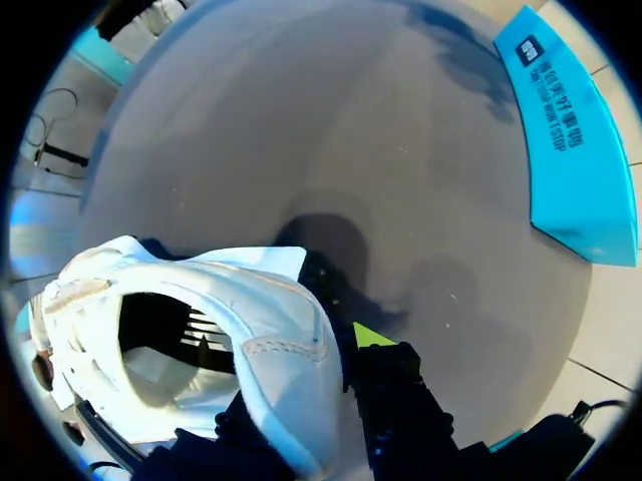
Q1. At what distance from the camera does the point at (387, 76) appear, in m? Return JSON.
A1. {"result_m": 0.150}

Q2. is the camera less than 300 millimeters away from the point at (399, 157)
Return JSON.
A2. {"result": true}

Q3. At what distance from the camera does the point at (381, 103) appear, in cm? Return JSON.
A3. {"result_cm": 15.1}

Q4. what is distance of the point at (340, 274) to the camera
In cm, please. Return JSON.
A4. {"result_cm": 15.5}

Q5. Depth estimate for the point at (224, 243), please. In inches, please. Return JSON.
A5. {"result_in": 5.9}

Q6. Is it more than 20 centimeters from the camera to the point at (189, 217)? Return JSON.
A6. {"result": false}

